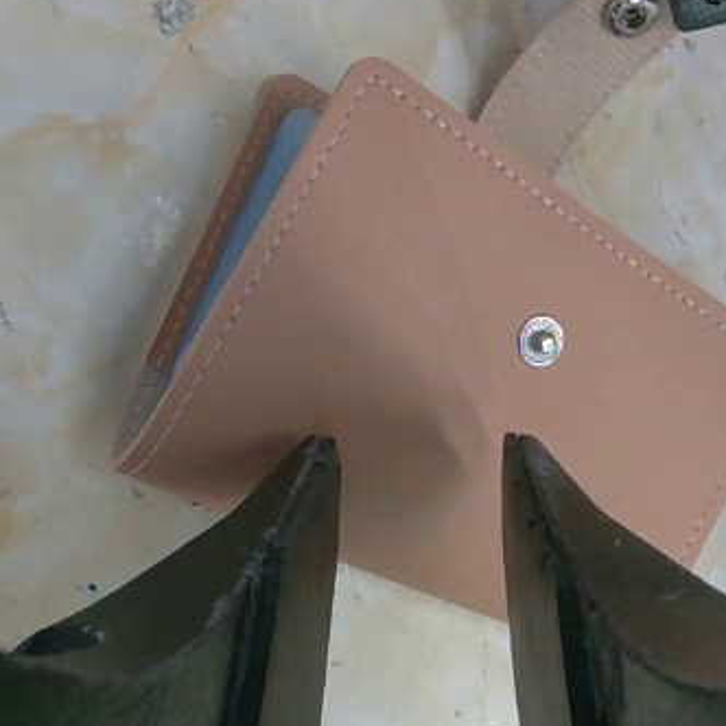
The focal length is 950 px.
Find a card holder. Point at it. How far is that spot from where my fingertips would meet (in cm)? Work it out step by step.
Where the fingertips would meet: pixel (417, 460), depth ≈ 14.9 cm
Card holder: pixel (418, 248), depth ≈ 15.3 cm
Forward = object depth - fingertip depth = 15.3 - 14.9 = 0.4 cm
Right of the fingertips ≈ 0.0 cm
Down from the fingertips ≈ -3.4 cm
Distance = √(forward² + right² + down²) = √(0.4² + 0.0² + (-3.4)²) = 3.4 cm
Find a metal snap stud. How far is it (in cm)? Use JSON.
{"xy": [541, 337], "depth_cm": 16.3}
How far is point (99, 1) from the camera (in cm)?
15.6
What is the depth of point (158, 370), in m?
0.160
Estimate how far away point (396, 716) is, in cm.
18.3
